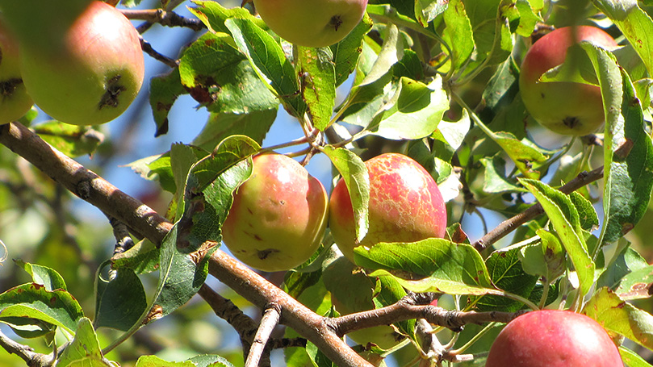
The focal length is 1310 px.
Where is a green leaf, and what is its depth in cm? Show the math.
Position in the image: (623, 149)
Opposite edges: (608, 52), (627, 232)
Size in the image = sqrt((627 - 608)^2 + (232 - 52)^2) = 181 px
Actual size: about 8.3 cm
Depth = focal length * actual size / size in the image = 1310 * 8.3 / 181 = 60.1 cm
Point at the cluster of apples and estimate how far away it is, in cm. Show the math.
Position in the image: (306, 211)
Opposite edges: (223, 224), (441, 198)
Size in the image = sqrt((441 - 223)^2 + (224 - 198)^2) = 220 px
Actual size: about 10.8 cm
Depth = focal length * actual size / size in the image = 1310 * 10.8 / 220 = 64.3 cm
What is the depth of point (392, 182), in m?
0.64
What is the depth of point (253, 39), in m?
0.63
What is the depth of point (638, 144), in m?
0.61
